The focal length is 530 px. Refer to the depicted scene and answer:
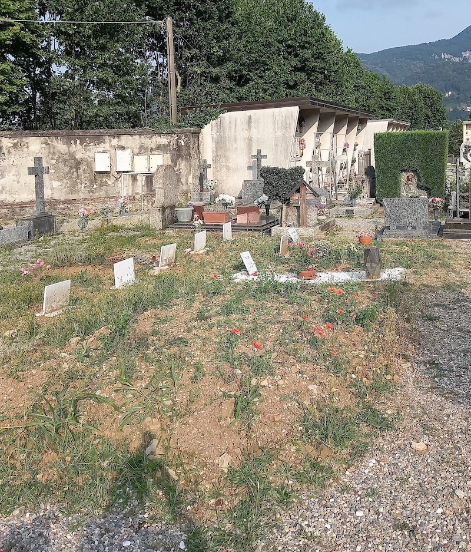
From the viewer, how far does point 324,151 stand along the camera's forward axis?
84.4ft

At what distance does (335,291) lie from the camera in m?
7.11

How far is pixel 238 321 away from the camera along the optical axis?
6457mm

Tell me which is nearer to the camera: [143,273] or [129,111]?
[143,273]

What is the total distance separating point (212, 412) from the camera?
15.0 feet

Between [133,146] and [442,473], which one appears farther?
[133,146]

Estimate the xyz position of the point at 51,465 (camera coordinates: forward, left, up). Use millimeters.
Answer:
(3986, 1388, -1430)

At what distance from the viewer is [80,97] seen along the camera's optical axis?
24.5m

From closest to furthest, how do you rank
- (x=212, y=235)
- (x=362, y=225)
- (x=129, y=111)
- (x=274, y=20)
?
(x=212, y=235), (x=362, y=225), (x=129, y=111), (x=274, y=20)

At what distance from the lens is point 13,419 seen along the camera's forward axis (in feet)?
14.8

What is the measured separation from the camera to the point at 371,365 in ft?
18.0

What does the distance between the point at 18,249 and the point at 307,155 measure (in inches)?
602

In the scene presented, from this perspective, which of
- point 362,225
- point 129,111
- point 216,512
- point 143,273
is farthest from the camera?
point 129,111

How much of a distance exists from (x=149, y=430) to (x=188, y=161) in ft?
60.0

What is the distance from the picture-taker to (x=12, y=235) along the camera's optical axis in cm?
1272

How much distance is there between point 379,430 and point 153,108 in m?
27.3

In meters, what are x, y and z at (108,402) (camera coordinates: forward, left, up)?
(4.56, 1.10, -1.09)

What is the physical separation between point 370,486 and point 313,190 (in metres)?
14.8

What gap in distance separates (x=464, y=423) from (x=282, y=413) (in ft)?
4.94

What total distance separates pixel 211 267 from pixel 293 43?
86.0 feet

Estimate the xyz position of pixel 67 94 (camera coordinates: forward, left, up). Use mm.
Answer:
(24547, 7807, 8422)

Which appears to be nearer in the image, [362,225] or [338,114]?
[362,225]

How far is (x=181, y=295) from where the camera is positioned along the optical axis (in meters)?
7.64
